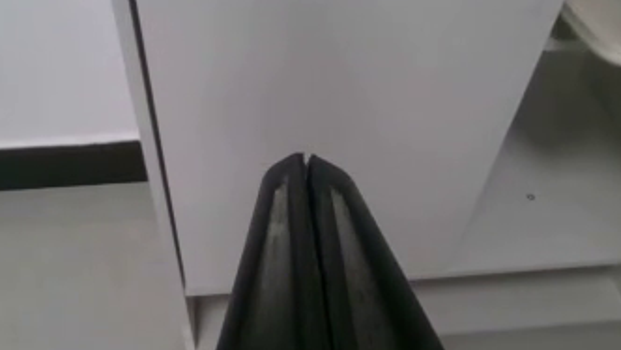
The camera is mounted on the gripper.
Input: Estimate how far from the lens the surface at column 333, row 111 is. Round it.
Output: 34 centimeters
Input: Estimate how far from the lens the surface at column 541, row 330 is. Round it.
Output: 62 centimeters
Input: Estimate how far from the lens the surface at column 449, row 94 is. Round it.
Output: 35 centimeters
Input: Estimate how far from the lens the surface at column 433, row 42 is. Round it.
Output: 32 centimeters
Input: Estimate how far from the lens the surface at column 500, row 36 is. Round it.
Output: 32 centimeters
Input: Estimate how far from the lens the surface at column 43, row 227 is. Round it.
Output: 63 centimeters
